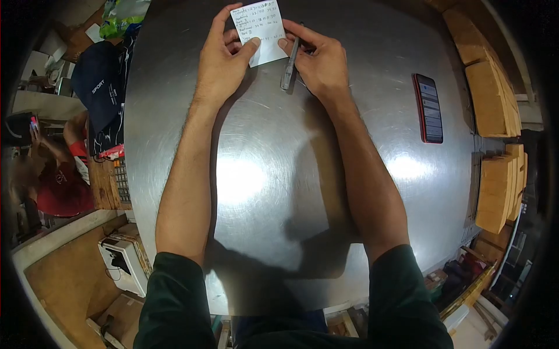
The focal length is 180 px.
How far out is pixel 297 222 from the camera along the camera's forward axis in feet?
0.991

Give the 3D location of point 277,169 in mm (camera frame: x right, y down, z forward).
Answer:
(5, -10, 288)

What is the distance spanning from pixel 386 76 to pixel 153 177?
0.504 meters

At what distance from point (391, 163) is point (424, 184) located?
11.8 centimetres

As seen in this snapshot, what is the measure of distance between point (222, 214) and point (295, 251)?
145mm

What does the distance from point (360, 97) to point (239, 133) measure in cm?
23.0

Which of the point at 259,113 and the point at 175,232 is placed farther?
the point at 259,113

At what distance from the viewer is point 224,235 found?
0.296 m

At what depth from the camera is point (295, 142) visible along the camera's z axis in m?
0.283

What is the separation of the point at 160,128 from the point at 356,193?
1.150ft

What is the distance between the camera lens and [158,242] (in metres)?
0.216

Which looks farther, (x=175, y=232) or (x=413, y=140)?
(x=413, y=140)

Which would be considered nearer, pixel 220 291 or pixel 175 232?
pixel 175 232

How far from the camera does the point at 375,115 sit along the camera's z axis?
285 millimetres

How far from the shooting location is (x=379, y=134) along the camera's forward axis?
0.287m

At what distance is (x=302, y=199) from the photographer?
0.296 m

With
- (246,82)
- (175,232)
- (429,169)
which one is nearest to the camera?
(175,232)

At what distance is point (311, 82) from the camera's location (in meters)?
0.221

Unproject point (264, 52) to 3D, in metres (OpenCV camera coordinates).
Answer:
(-0.016, -0.203, 0.245)

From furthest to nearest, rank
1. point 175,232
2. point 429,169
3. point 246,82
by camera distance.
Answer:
1. point 429,169
2. point 246,82
3. point 175,232

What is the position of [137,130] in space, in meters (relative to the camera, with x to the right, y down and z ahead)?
(-0.260, -0.085, 0.259)

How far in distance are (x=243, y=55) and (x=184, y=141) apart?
0.466 feet

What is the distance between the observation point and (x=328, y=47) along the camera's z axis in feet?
0.620
